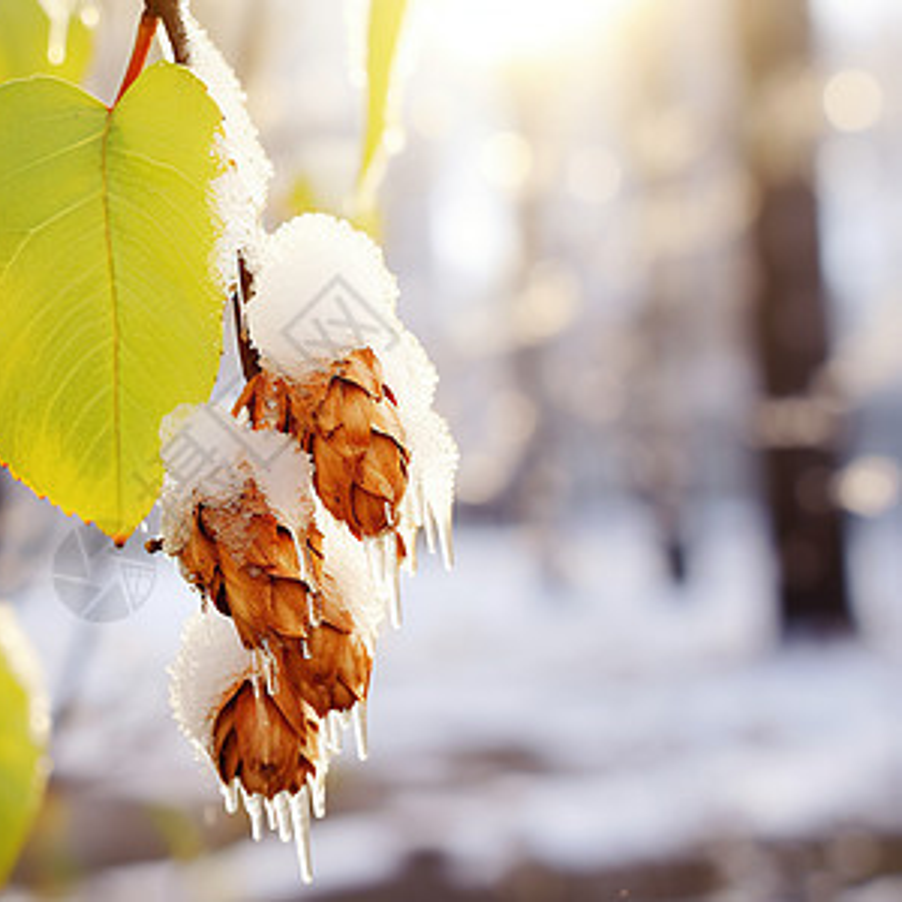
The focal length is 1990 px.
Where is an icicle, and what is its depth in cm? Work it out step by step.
Position in the image: (302, 834)
Edges: (299, 792), (308, 882)
Size in the image = √((308 − 299)² + (882 − 792)²) = 90 px
Actual size ≈ 1.2 cm
Distance from the camera = focal length × actual size / size in the image = 1990 × 1.2 / 90 = 26.5 cm
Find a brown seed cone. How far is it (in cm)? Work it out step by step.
Position in the image: (341, 437)
Edges: (266, 371), (395, 521)
Size in the image = √((395 − 266)² + (521 − 371)²) = 198 px
Actual size ≈ 2.5 cm
Distance from the camera = focal length × actual size / size in the image = 1990 × 2.5 / 198 = 25.1 cm
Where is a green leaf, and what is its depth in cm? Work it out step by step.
Position in the image: (70, 281)
Edges: (64, 82), (82, 515)
Size in the image = √((82 − 64)² + (515 − 82)²) = 433 px
Actual size ≈ 5.4 cm
Distance from the camera = focal length × actual size / size in the image = 1990 × 5.4 / 433 = 24.8 cm
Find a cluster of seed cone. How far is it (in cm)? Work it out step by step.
Position in the image: (296, 578)
Edges: (254, 813), (332, 362)
Size in the image = √((332 − 254)² + (813 − 362)²) = 458 px
Actual size ≈ 5.9 cm
Distance from the camera = focal length × actual size / size in the image = 1990 × 5.9 / 458 = 25.6 cm
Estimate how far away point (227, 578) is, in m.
0.25
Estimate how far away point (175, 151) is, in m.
0.25
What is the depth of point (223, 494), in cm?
25.7
